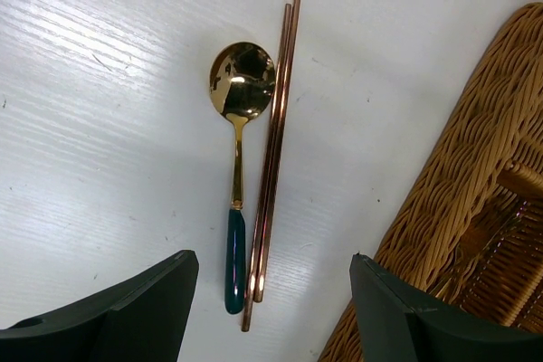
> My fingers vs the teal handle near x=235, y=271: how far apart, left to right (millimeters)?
Best guess: 29 millimetres to the left.
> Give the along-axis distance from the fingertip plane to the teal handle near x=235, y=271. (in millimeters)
49 millimetres ahead.
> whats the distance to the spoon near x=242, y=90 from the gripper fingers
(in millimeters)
It measures 99 millimetres.
